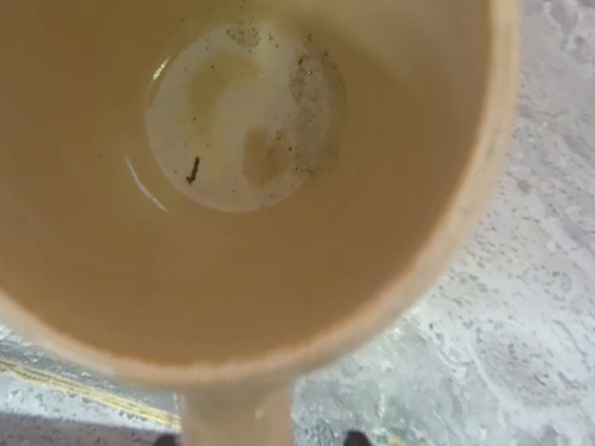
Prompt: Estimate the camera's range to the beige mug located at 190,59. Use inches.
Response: About 5.3 inches.

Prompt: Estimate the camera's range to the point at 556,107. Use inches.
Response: About 6.1 inches.

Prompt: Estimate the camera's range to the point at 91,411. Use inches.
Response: About 6.2 inches.

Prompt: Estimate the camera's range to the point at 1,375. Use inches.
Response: About 6.1 inches.

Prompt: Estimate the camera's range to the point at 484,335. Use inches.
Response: About 6.3 inches.

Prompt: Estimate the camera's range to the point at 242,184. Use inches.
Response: About 5.5 inches.

